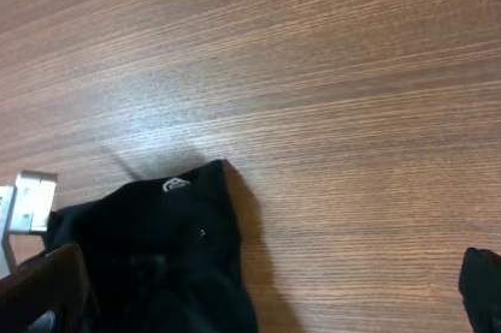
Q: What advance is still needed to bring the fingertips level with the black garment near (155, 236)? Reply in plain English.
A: The fingertips would draw level with the black garment near (155, 236) after a forward move of 170 mm.
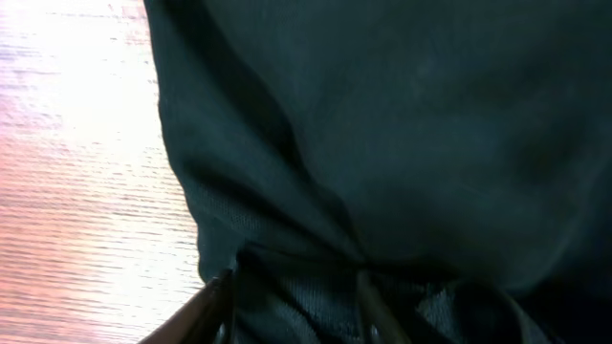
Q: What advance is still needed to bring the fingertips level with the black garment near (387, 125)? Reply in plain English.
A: The fingertips would draw level with the black garment near (387, 125) after a forward move of 34 mm.
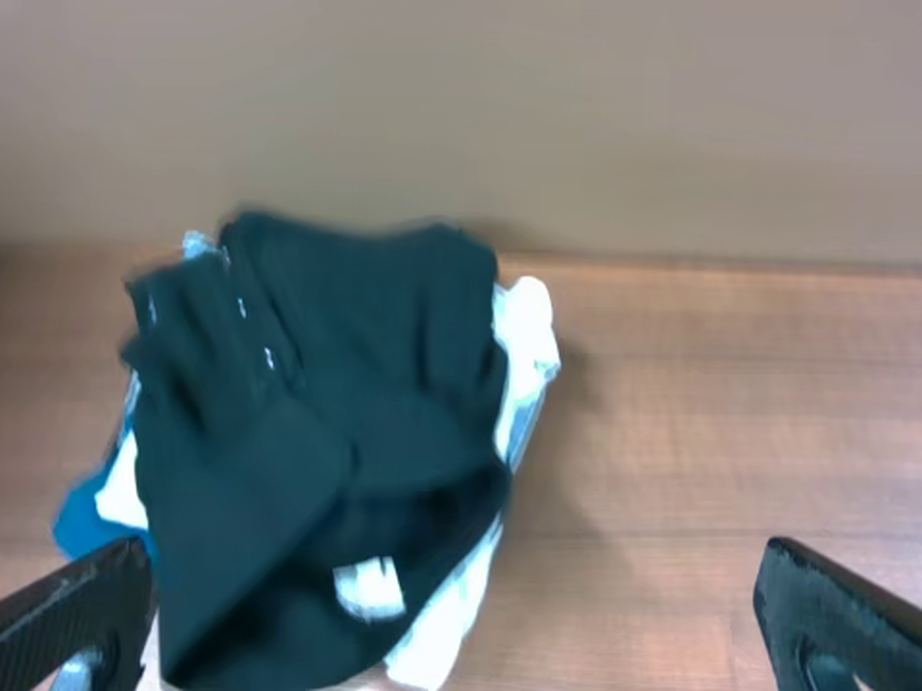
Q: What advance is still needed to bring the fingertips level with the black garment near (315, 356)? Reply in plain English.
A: The fingertips would draw level with the black garment near (315, 356) after a forward move of 213 mm.
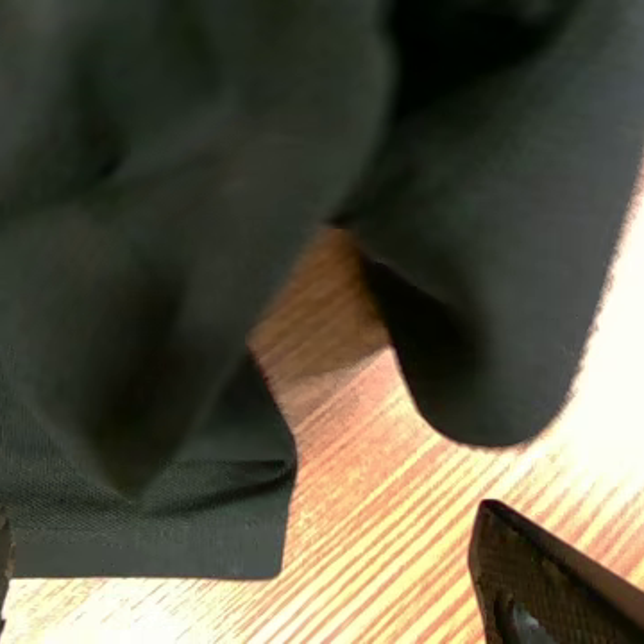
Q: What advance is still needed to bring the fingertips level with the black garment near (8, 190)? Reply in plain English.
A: The fingertips would draw level with the black garment near (8, 190) after a forward move of 77 mm.
